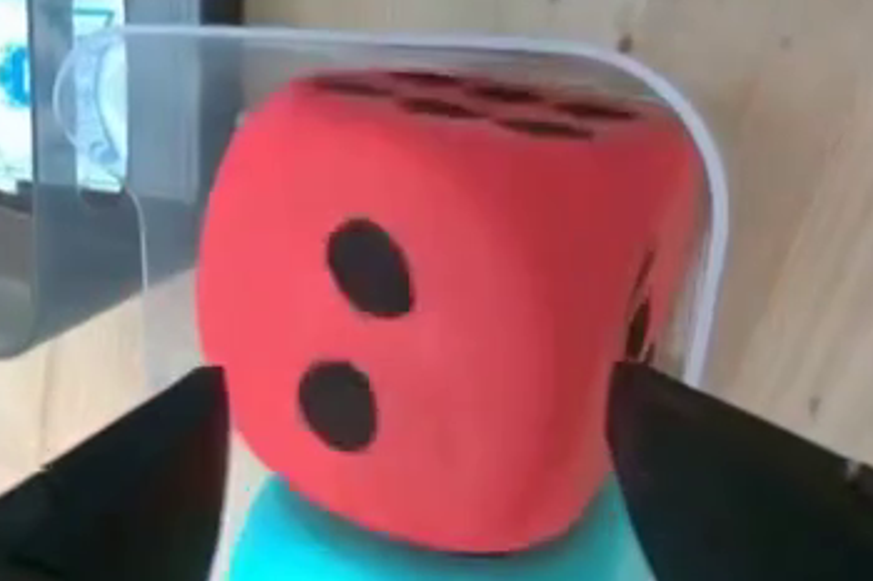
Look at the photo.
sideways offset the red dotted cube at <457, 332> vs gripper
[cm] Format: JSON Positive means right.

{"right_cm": 0.9}

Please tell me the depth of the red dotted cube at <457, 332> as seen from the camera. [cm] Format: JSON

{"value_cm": 13.0}

